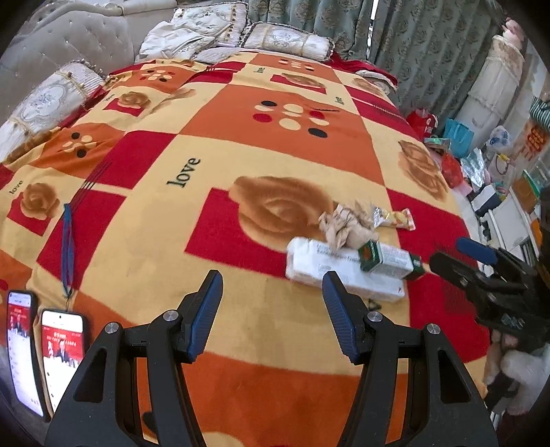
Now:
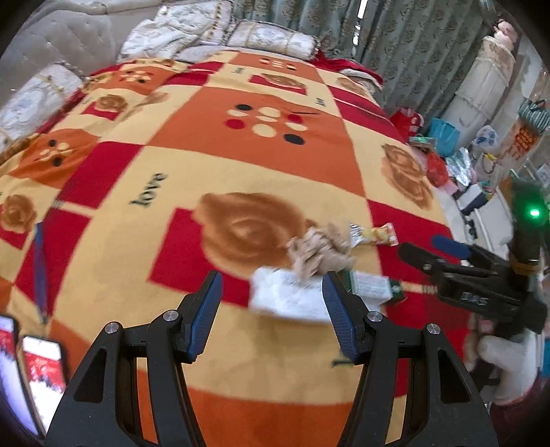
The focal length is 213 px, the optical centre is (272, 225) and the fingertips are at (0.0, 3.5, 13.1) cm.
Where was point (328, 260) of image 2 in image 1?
[355, 232]
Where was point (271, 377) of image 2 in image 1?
[301, 343]
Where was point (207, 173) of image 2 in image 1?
[239, 159]
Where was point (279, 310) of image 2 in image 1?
[313, 275]
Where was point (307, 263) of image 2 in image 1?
[337, 234]
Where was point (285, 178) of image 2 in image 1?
[312, 166]
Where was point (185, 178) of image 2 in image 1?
[219, 163]
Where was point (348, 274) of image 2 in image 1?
[374, 244]
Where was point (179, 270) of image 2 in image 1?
[216, 243]
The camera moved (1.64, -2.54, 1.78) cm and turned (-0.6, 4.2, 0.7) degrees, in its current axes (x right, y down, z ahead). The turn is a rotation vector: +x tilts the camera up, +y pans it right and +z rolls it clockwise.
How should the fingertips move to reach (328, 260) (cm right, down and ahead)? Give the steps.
Match in image 1: (355, 232)
Lens distortion: small
Without the rotation = (355, 232) rotated by (0.6, -4.2, -0.7) degrees = (338, 229)
Disparity in y = 229 − 260 = -31 px
Pixels from centre = 229 − 225 = 4 px
Depth = (focal length × move down − pixels from centre × move ahead) ÷ disparity = (213 × (-2.54) − 4 × 1.78) ÷ (-31) = (-541.02 − 7.12) ÷ (-31) = -548.14 ÷ (-31) = 17.7 cm
Right of the camera ≈ 4.8 cm
Down from the camera ≈ 3.0 cm
From the fingertips = (right, down, depth) − fingertips = (4.8, 3.0, 17.7) − (0.0, 3.5, 13.1) = (4.8, -0.5, 4.6) cm
Between the fingers? no
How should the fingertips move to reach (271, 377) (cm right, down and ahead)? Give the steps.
Match in image 1: (301, 343)
Lens distortion: too large to triangulate
Estimated depth ≈ 14.2 cm
Right of the camera ≈ -0.1 cm
Down from the camera ≈ 12.5 cm
From the fingertips = (right, down, depth) − fingertips = (-0.1, 12.5, 14.2) − (0.0, 3.5, 13.1) = (-0.1, 9.0, 1.1) cm
Between the fingers? no
